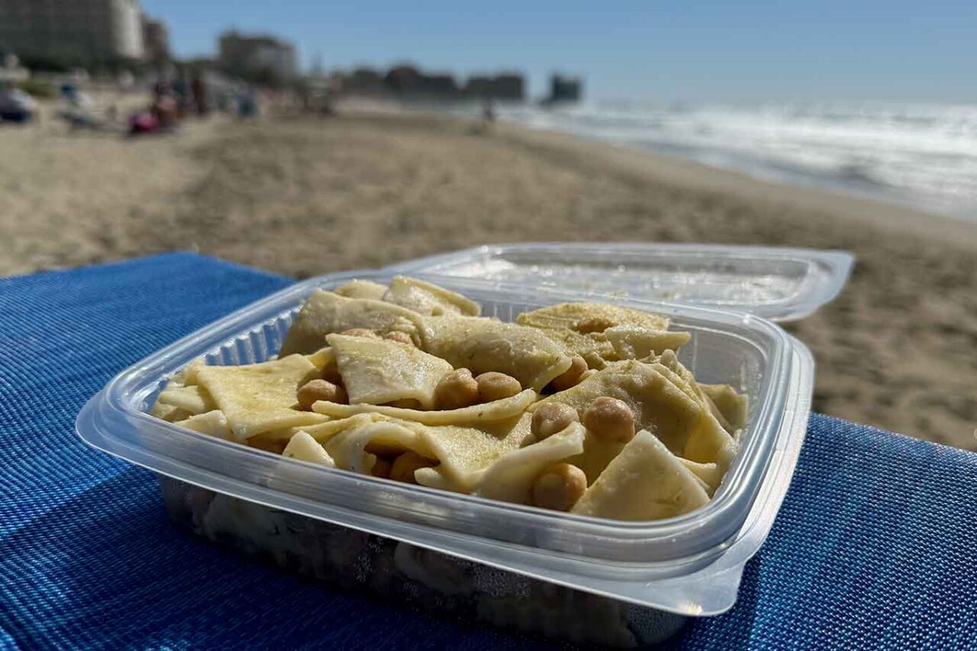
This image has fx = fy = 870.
Compute the depth of the spot at pixel <127, 433> in camera coordinates. Tell me briefly. The camera is 20.4 cm from the spot at pixel <127, 433>.
Tell me the distance from the viewpoint to the yellow pasta piece at <438, 417>. Tell me briefly. The camera is 20.0 cm from the yellow pasta piece at <438, 417>.
Tell me the distance from the viewpoint to the spot at pixel <213, 532>. Tell me briefly. About 20.6 cm from the camera.
What depth would a depth sensor at the camera report for the spot at pixel <260, 539>? Tell me briefly. I'd say 19.8 cm.
